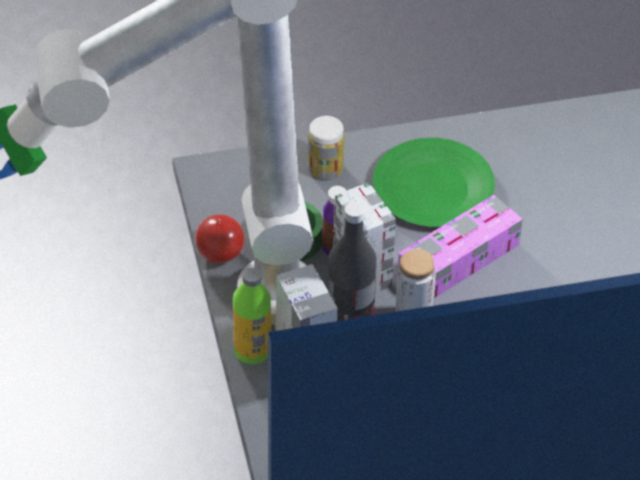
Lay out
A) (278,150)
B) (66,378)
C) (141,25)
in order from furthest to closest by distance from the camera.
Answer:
(66,378), (278,150), (141,25)

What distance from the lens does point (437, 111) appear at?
5.832 meters

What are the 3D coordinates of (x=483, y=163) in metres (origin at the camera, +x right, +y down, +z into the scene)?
(0.284, -0.133, 4.414)

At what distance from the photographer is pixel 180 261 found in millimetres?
5515

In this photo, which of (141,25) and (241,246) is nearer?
(141,25)

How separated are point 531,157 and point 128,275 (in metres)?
1.316

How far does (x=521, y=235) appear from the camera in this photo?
4329 millimetres

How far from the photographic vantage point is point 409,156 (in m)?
4.434

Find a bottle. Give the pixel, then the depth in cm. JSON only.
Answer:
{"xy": [251, 318], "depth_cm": 404.8}

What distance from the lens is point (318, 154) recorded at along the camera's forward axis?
14.300 feet

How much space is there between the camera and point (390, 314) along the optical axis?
348.3 centimetres

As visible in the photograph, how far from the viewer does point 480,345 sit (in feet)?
11.652

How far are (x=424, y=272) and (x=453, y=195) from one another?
13.35 inches

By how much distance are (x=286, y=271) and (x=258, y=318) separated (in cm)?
11.7

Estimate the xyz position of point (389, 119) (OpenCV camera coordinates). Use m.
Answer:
(0.159, -0.275, 5.812)

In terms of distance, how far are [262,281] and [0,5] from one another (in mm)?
2099

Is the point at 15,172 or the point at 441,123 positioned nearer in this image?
the point at 15,172

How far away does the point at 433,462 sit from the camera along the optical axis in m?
3.734
